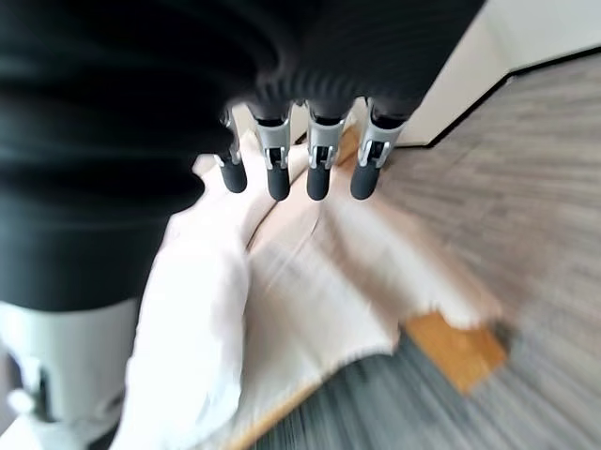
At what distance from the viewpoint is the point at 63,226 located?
5.6cm

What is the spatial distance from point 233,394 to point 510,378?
52.9 cm

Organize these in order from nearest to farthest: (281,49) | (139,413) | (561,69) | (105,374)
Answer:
1. (281,49)
2. (105,374)
3. (139,413)
4. (561,69)

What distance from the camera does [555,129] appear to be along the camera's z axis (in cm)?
103.3

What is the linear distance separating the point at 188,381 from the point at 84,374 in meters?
0.483

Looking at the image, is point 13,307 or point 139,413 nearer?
point 13,307

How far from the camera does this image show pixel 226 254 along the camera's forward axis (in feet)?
1.821

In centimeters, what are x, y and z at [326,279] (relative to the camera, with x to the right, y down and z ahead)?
(7.5, 7.6, 55.5)

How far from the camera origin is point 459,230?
992mm

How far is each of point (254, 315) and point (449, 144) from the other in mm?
1516

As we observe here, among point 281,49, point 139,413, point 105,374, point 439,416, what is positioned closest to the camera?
point 281,49

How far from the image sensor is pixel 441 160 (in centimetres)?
149.3

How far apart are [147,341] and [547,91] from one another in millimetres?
1759

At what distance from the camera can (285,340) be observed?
0.584 m

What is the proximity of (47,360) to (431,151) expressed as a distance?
1.896 m

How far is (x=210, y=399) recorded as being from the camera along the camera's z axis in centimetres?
50.3

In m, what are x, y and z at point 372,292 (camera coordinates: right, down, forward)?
(0.162, 0.100, 0.560)

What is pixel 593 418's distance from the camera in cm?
44.5

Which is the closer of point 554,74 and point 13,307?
point 13,307

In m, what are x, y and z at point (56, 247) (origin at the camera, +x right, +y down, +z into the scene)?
(-0.047, 0.002, 0.061)

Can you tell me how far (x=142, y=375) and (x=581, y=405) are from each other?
0.744 m

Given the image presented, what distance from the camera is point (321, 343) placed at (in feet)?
1.922

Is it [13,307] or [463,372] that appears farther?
[463,372]
